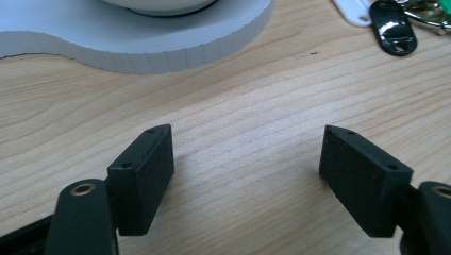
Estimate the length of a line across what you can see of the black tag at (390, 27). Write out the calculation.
Real span ≈ 2.4 cm
Edges: (375, 34), (408, 21)
Span in the image = √((408 − 375)² + (34 − 21)²) = 35 px
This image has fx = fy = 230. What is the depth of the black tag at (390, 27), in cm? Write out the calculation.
Distance = focal length × real span / span in the image = 230 × 2.4 / 35 = 15.8 cm
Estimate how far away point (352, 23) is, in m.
0.16
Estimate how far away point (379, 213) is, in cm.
6.4
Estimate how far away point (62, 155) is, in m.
0.11
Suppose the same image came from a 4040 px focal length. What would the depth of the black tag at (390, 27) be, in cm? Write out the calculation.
Distance = focal length × real span / span in the image = 4040 × 2.4 / 35 = 277.0 cm
